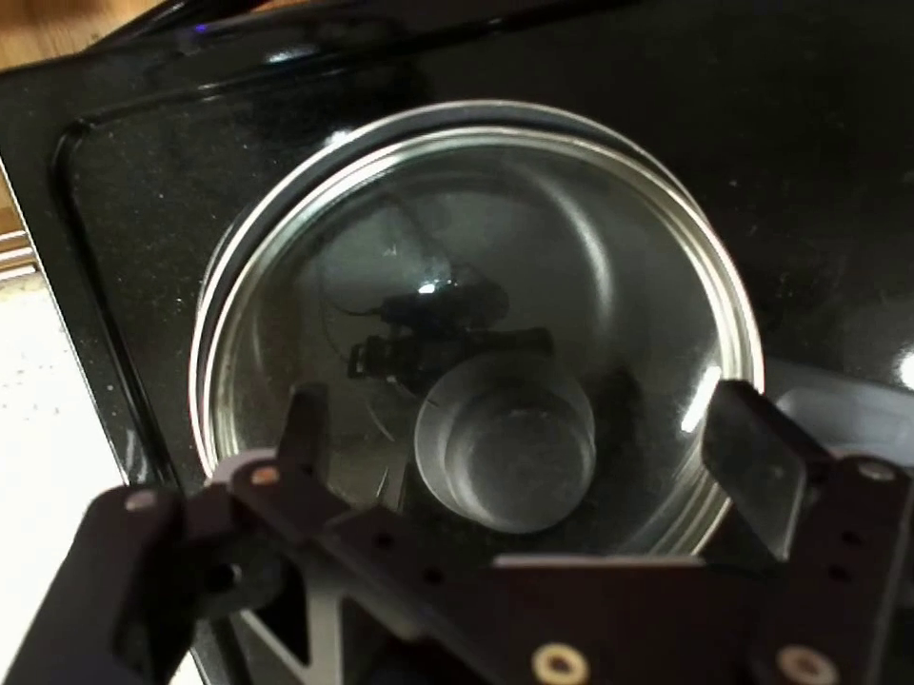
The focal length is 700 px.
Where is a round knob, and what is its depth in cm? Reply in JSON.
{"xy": [517, 456], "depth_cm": 19.4}
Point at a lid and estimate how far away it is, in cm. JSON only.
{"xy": [654, 237], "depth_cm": 25.7}
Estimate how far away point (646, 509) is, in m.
0.276
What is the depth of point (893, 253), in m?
0.355
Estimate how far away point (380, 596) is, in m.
0.083
